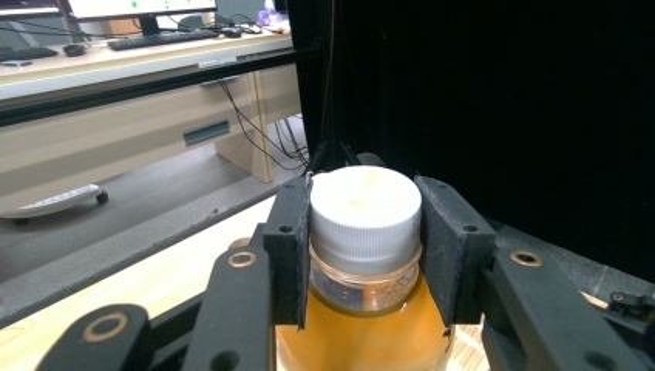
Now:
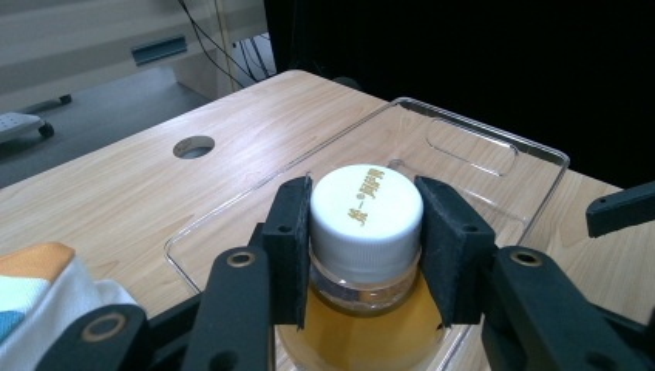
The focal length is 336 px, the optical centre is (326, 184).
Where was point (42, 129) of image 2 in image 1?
[99, 196]
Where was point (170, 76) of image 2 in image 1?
[211, 149]
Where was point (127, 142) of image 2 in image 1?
[191, 241]
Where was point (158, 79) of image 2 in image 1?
[201, 152]
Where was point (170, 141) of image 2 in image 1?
[225, 241]
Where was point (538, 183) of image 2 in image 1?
hidden
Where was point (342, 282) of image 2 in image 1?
moved
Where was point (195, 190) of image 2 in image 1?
hidden
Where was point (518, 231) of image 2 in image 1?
hidden
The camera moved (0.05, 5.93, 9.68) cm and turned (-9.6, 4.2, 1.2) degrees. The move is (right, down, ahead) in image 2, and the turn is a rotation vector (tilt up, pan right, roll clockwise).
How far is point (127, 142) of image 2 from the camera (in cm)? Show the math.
Match in image 1: (191, 241)
Lens distortion: small
With the camera's turn undone = (191, 241) rotated by (9.6, -4.2, -1.2) degrees = (164, 188)
Parallax in y = 188 - 142 = 46 px
Pixels from centre = 188 - 184 = 4 px
Depth = (focal length * move down - pixels from centre * move ahead) / parallax = (336 * 5.93 - 4 * 9.68) / 46 = (1992.48 - 38.72) / 46 = 1953.76 / 46 = 42.5 cm
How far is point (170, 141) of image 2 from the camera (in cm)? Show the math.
Match in image 1: (225, 241)
Lens distortion: small
With the camera's turn undone = (225, 241) rotated by (9.6, -4.2, -1.2) degrees = (200, 187)
Parallax in y = 187 - 141 = 46 px
Pixels from centre = 187 - 184 = 3 px
Depth = (focal length * move down - pixels from centre * move ahead) / parallax = (336 * 5.93 - 3 * 9.68) / 46 = (1992.48 - 29.04) / 46 = 1963.44 / 46 = 42.7 cm
